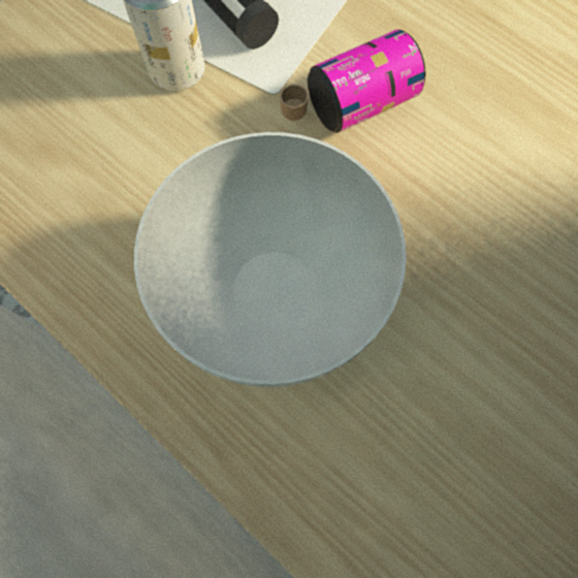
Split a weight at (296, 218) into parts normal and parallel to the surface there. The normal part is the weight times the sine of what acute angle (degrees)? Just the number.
48

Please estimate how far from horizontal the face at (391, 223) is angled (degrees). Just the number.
86

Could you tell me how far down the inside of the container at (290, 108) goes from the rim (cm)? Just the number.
2.2

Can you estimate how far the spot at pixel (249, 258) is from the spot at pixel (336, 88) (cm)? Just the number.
19.4

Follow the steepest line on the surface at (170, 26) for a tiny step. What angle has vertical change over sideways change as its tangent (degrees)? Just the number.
90

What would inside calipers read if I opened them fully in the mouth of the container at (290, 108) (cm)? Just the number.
2.8

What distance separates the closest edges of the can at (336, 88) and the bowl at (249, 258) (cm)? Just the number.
8.3

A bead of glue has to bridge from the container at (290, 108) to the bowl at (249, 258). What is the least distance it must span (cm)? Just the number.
10.8

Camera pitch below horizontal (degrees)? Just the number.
71

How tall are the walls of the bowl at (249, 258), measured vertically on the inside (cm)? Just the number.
10.9

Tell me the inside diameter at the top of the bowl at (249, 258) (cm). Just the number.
21.8

